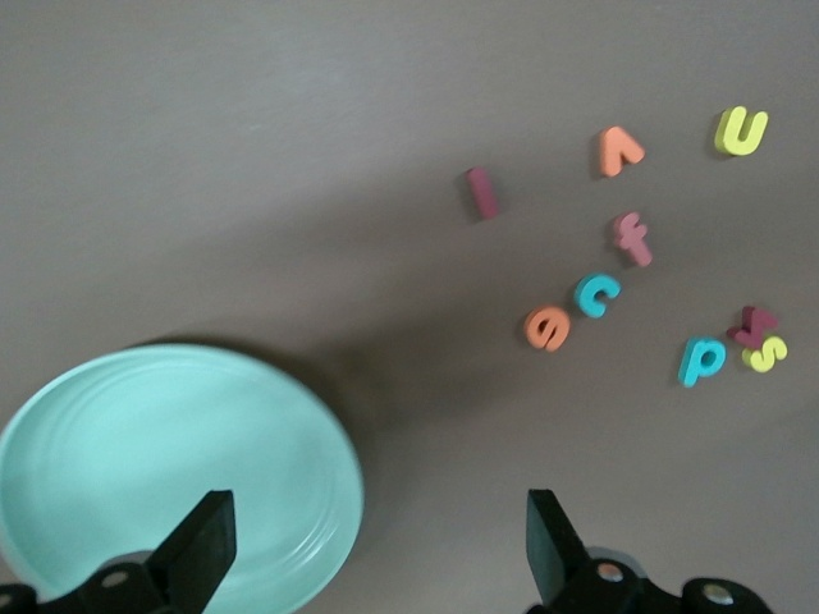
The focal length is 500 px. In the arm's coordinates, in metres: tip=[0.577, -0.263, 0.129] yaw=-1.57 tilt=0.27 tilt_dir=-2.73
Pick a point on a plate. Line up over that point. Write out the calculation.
Plate: at (111, 453)
Where the gripper would land: (370, 344)
Offset right in the picture ≈ -0.151 m
Offset up in the picture ≈ -0.055 m
Picture right, in the arm's axes = (cos(yaw), sin(yaw)) = (cos(-1.57), sin(-1.57)) = (0.001, -1.000)
Picture up, in the arm's axes = (-sin(yaw), cos(yaw)) = (1.000, 0.001)
Move = offset right × picture right + offset up × picture up = -0.151 × (0.001, -1.000) + (-0.055) × (1.000, 0.001) = (-0.055, 0.151) m
Goal = tip + move = (0.577, -0.263) + (-0.055, 0.151) = (0.522, -0.112) m
Length of the move = √((-0.055)² + 0.151²) = 0.161 m
Lined up already (within 0.02 m)? 0.161 ≥ 0.02, so no
